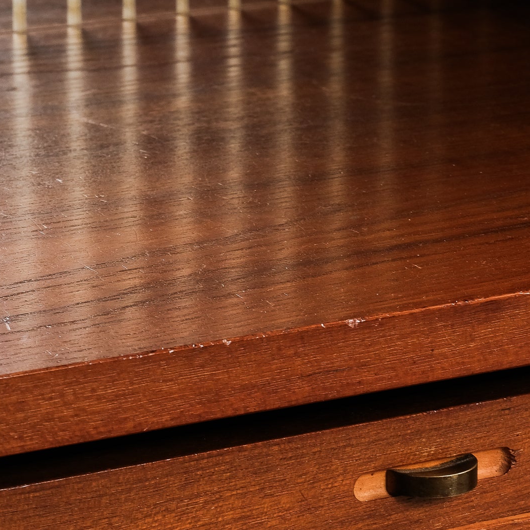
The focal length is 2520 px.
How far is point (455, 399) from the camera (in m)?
0.925
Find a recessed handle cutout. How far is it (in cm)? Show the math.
Position in the image: (383, 476)
Edges: (353, 488), (512, 458)
Span in the image = √((512 - 353)² + (488 - 458)²) = 162 px
Actual span ≈ 6.0 cm
Depth = focal length · actual span / span in the image = 2520 · 6.0 / 162 = 93.3 cm
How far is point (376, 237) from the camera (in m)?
0.944
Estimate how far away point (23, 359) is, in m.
0.841
